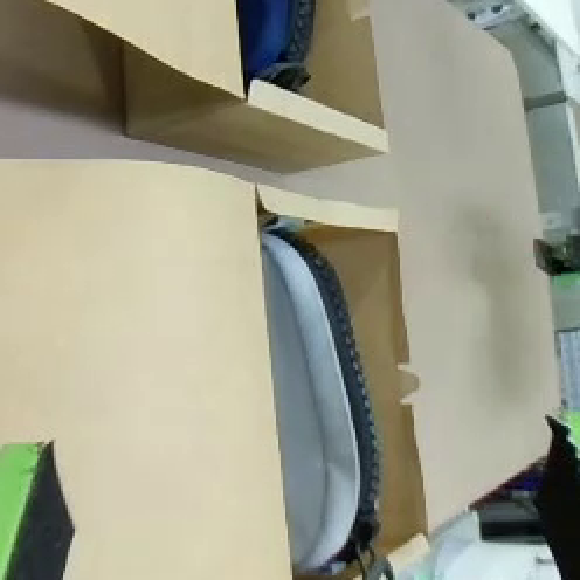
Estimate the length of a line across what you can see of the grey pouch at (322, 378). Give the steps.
Real size ≈ 20.0 cm
Opposite edges: (310, 245), (341, 568)
Size in pixels = √((341 − 310)² + (568 − 245)²) = 324 px
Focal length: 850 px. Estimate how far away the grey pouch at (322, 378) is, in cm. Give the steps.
Depth = focal length × real size / size in pixels = 850 × 20.0 / 324 = 52.5 cm
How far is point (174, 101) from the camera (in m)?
0.483
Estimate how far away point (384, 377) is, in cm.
60.6
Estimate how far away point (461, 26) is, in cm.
102.5
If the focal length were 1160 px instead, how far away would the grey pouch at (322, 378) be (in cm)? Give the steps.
Depth = focal length × real size / size in pixels = 1160 × 20.0 / 324 = 71.6 cm
